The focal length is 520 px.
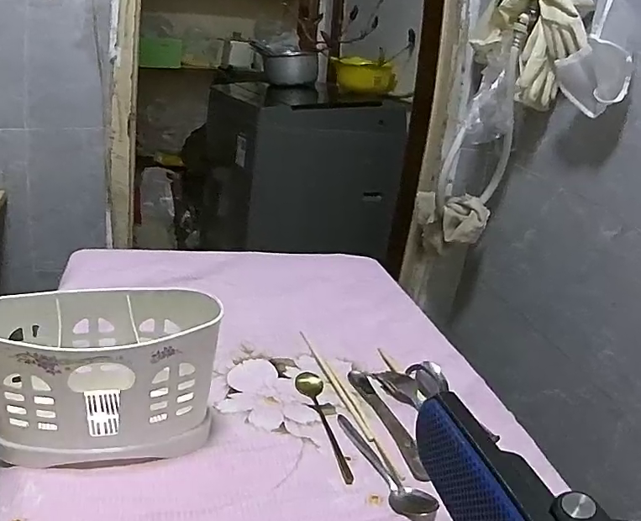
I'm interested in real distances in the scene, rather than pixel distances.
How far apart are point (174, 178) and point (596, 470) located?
1.741m

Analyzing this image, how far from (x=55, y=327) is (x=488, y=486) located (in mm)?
363

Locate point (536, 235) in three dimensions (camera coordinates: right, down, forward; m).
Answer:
(0.467, -0.049, 1.043)

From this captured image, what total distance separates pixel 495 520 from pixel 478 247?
3.971 ft

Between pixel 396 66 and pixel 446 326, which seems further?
pixel 396 66

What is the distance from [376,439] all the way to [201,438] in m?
0.157

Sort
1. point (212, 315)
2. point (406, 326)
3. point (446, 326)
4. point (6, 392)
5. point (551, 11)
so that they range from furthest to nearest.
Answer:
point (446, 326) > point (551, 11) > point (406, 326) > point (212, 315) > point (6, 392)

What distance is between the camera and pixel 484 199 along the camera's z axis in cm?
112.3

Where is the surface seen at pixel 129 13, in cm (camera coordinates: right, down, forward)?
(-32.6, -44.9, 81.2)

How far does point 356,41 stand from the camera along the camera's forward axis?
1.766 metres

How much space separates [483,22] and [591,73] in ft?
1.002

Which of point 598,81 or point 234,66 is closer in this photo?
point 598,81

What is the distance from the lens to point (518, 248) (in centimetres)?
110.0

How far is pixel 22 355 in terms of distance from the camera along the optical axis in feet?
0.961

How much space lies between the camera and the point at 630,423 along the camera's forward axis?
78.6cm

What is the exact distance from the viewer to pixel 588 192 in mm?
902

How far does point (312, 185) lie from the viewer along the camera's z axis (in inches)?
58.02

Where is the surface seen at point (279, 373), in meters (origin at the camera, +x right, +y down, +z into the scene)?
(-0.039, 0.113, 0.512)

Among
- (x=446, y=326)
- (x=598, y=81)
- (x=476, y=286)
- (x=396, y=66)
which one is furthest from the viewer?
(x=396, y=66)

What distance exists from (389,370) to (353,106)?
3.467ft

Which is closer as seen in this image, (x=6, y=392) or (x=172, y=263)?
(x=6, y=392)

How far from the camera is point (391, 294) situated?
2.398 feet

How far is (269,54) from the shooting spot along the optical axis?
1609mm
